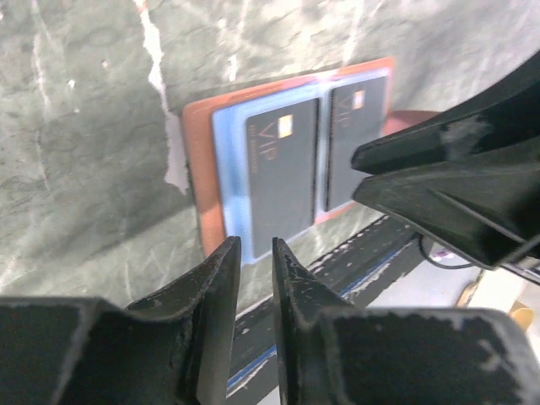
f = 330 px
What depth does the camera see the spot at (159, 95) at?

5.4 inches.

Depth of the spot at (494, 237) from the viewer?

6.5 inches.

How far are the spot at (494, 237) and the spot at (478, 125) from each other?

2.3 inches.

Estimate the camera's range to the spot at (357, 369).

1.2 inches.

The spot at (478, 125) is how far from the camera?

6.6 inches.

